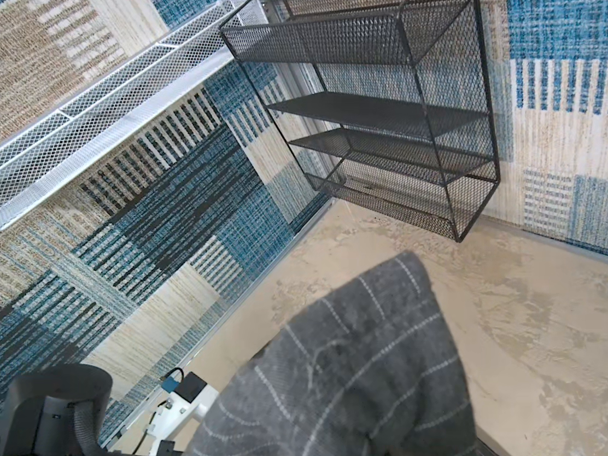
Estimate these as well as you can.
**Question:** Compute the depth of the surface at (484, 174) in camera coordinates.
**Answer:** 54.0cm

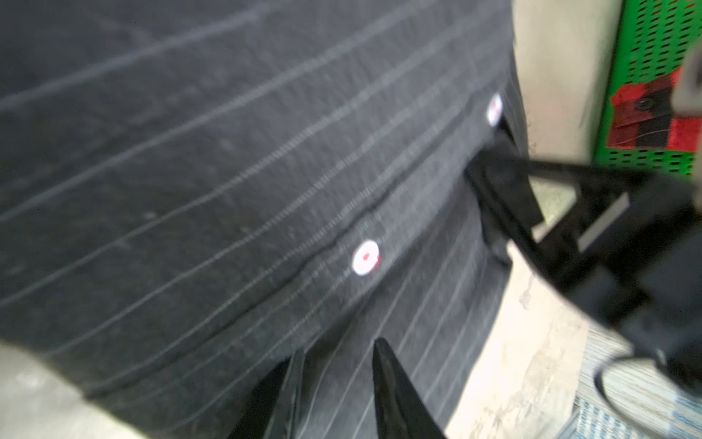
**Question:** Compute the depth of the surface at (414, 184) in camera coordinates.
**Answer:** 10.9cm

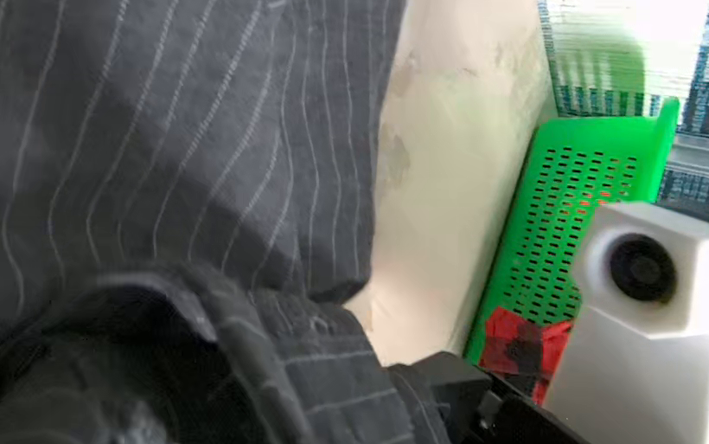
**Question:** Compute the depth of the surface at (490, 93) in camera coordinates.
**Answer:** 46.4cm

